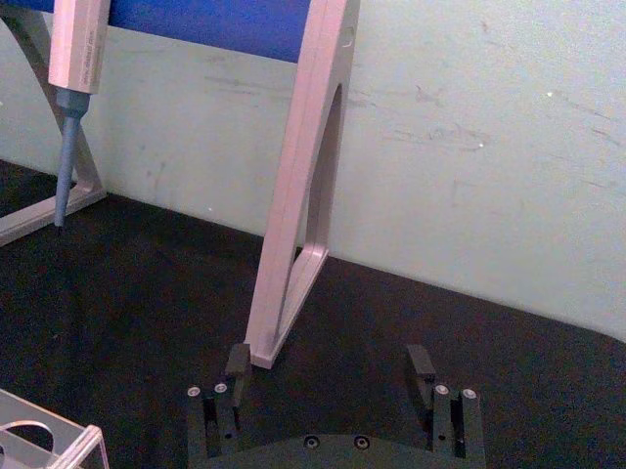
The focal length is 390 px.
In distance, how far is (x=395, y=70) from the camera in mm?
333

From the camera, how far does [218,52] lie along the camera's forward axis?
0.375m

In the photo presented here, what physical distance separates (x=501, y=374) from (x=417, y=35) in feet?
0.941

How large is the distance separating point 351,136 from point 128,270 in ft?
0.805

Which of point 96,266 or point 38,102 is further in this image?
point 38,102

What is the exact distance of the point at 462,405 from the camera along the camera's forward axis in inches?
5.13

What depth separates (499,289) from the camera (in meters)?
0.392

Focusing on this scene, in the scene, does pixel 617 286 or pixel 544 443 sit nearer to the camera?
pixel 544 443

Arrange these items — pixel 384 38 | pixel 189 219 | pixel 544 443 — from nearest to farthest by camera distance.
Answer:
pixel 544 443 < pixel 384 38 < pixel 189 219

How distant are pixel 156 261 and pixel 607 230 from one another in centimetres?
41.8

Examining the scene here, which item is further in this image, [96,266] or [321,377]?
[96,266]

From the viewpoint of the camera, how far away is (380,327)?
1.106ft

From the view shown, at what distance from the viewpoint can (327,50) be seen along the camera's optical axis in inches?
8.70

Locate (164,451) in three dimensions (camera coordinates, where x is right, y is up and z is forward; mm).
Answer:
(-87, -129, 227)

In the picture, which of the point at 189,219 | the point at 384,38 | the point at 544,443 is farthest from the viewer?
the point at 189,219

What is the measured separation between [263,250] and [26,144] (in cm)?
42.3

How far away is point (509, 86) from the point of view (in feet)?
1.032

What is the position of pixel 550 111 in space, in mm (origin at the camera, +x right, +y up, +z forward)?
(197, 102, 315)

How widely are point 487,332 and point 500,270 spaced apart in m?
0.070

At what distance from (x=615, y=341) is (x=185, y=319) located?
396mm

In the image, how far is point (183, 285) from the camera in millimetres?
350

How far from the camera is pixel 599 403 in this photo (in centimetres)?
29.8

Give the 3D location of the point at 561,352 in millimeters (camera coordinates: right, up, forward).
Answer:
(224, -105, 341)
